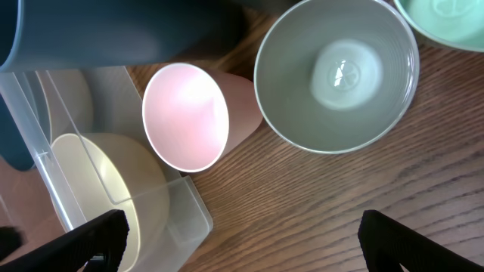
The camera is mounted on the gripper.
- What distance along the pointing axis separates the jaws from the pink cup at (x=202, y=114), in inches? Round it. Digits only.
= 5
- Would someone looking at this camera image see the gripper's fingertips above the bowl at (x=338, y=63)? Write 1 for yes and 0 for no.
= 0
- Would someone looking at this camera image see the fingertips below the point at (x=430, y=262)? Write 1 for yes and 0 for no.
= 0
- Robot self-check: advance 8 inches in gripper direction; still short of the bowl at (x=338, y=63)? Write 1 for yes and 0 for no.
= 0
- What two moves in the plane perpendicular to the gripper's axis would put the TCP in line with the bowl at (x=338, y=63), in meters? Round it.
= 0.07 right and 0.04 up
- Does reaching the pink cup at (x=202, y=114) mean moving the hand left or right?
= left
